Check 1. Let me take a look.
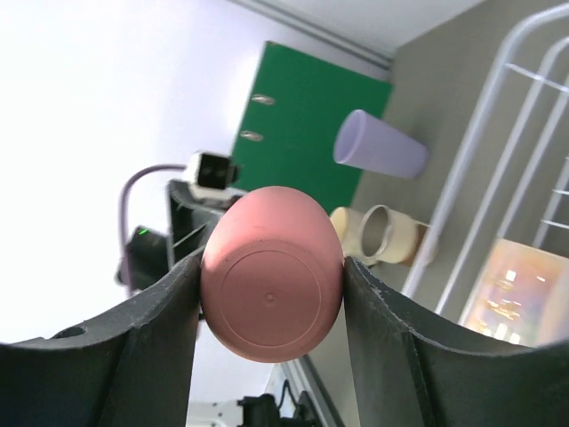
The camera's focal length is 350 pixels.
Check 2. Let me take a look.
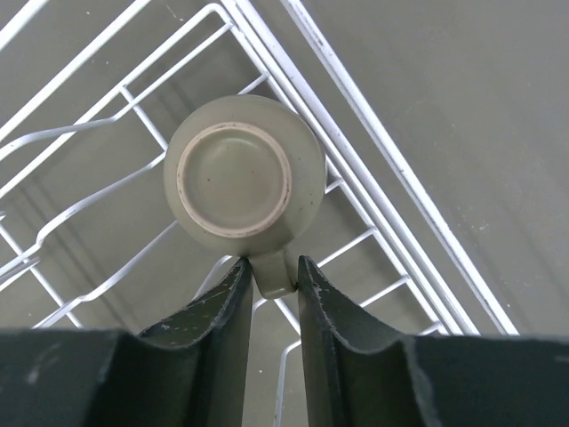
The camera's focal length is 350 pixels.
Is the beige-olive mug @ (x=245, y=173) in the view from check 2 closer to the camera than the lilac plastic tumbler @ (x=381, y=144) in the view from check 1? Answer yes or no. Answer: Yes.
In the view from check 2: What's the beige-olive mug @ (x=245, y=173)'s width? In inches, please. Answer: 2.3
